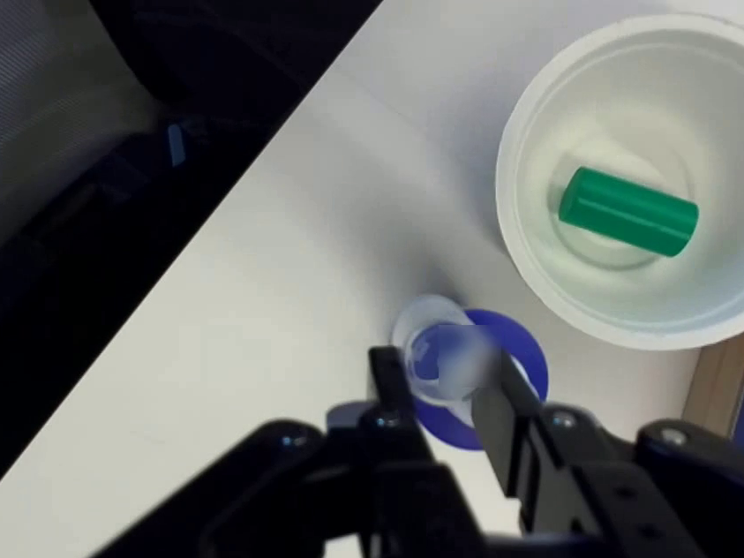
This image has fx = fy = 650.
Q: From where this photo was taken, how far away is the green cylinder?
A: Maybe 13.1 inches.
Q: Does the green cylinder fit in 3 inches of space side to side?
A: Yep.
Q: How long is the green cylinder please?
A: About 2.6 inches, I think.
Q: Can you measure the green cylinder located at (628, 213) to the tabletop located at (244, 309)?
A: approx 8.4 inches
